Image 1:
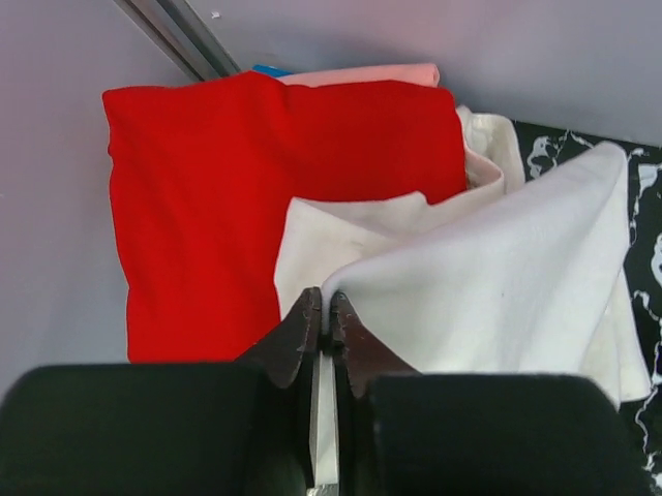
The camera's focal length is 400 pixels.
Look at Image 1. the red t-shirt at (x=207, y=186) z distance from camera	0.261 metres
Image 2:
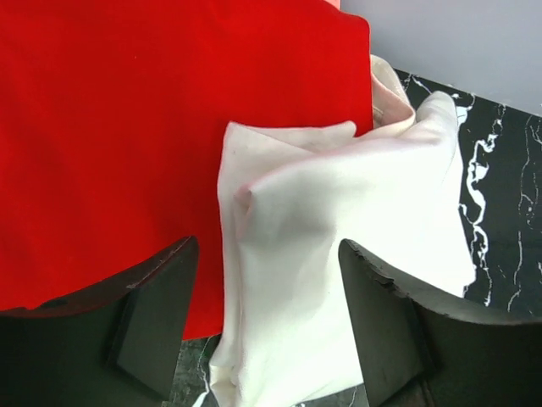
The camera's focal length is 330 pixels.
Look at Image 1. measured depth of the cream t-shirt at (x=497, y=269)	0.187 metres
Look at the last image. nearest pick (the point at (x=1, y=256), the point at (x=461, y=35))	the point at (x=1, y=256)
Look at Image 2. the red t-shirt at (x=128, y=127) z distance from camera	0.163 metres
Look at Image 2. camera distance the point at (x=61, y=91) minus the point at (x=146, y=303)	0.062 metres
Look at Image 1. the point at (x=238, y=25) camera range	0.327 metres
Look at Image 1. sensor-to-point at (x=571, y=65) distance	0.257 metres
